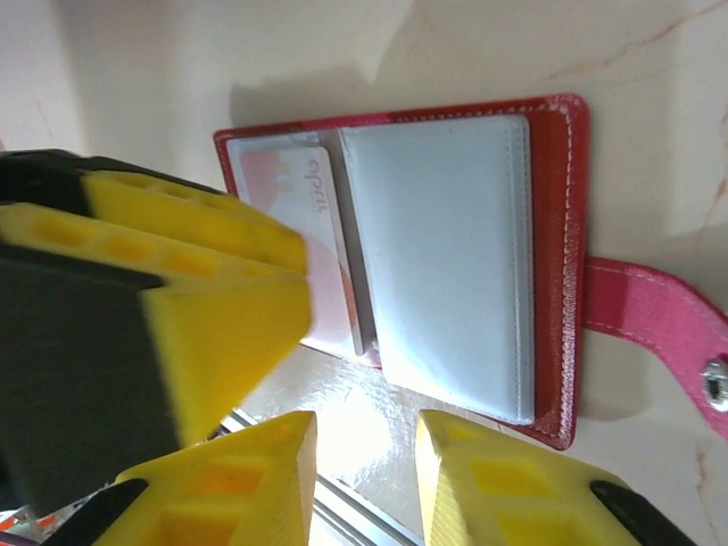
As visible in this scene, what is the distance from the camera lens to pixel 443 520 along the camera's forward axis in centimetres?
6.7

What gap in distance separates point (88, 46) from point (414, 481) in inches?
12.10

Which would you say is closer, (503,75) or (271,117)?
(503,75)

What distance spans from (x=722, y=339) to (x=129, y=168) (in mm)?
157

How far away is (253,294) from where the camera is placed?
3.40 inches

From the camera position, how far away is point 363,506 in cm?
25.2

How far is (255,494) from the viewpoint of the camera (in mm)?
62

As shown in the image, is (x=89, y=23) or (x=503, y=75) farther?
(x=89, y=23)

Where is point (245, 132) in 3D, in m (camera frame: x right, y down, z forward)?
(-0.049, -0.060, 0.189)

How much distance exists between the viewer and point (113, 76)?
0.26 meters

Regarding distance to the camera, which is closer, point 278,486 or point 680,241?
point 278,486

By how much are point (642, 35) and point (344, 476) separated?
24.2 centimetres

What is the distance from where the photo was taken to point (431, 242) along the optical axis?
0.445 ft

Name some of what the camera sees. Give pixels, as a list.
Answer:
- clear sleeve (449,256)

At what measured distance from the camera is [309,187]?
16.5 cm

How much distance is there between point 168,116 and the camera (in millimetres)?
233

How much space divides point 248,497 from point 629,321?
3.83 inches

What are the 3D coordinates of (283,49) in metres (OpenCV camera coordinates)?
(-0.028, -0.080, 0.159)
